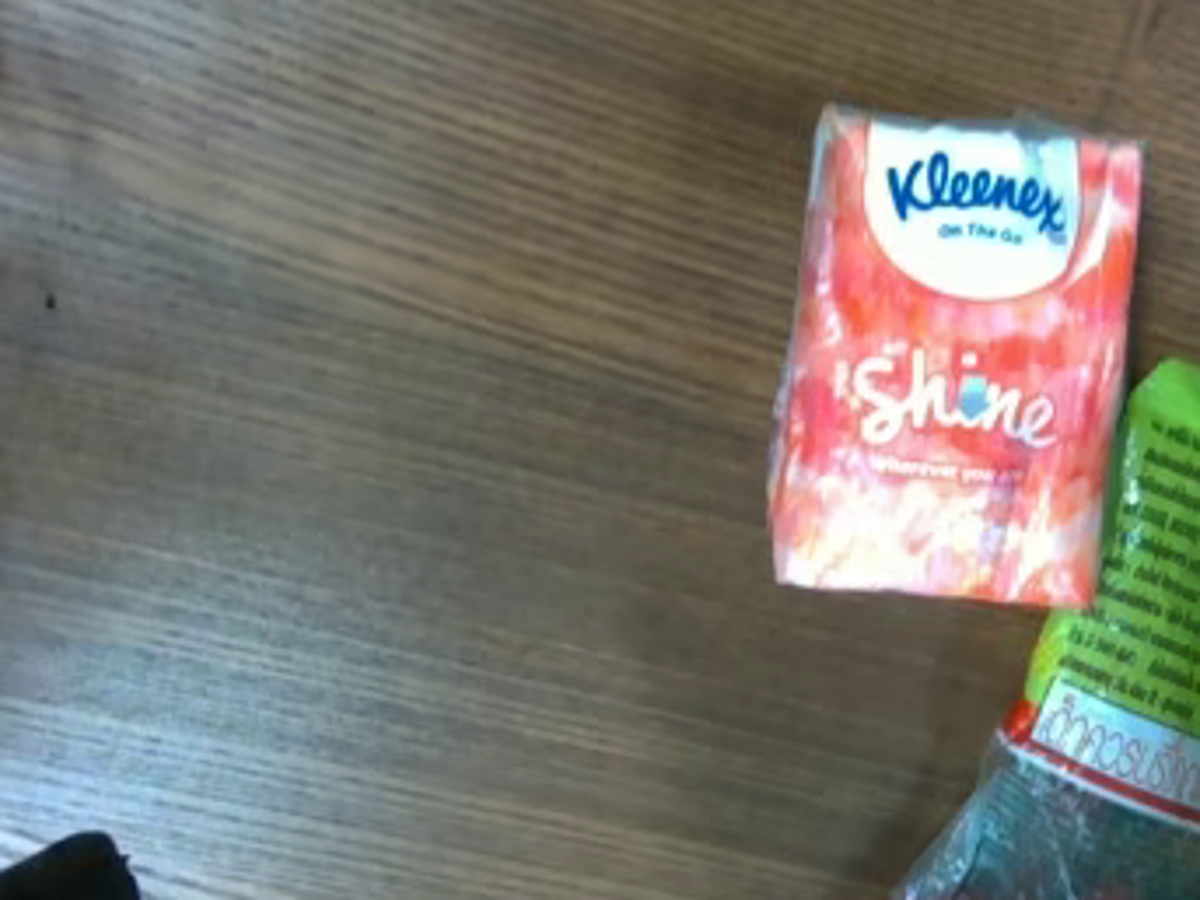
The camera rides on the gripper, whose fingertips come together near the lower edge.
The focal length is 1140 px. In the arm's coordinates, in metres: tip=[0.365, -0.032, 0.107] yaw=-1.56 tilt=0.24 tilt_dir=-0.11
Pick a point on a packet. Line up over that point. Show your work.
Packet: at (970, 225)
Where the gripper would land: (689, 533)
Gap right in the image ~ 0.043 m
Gap up in the image ~ 0.056 m
Image right, in the arm's axes = (cos(yaw), sin(yaw)) = (cos(-1.56), sin(-1.56)) = (0.011, -1.000)
Image up, in the arm's axes = (-sin(yaw), cos(yaw)) = (1.000, 0.011)
Move = gap right * image right + gap up * image up = 0.043 * (0.011, -1.000) + 0.056 * (1.000, 0.011) = (0.056, -0.042) m
New position = tip + move = (0.365, -0.032) + (0.056, -0.042) = (0.421, -0.074) m
Distance to move = sqrt(0.056**2 + (-0.042)**2) = 0.070 m
Lined up before moving (within 0.02 m)? 0.070 >= 0.02, so no
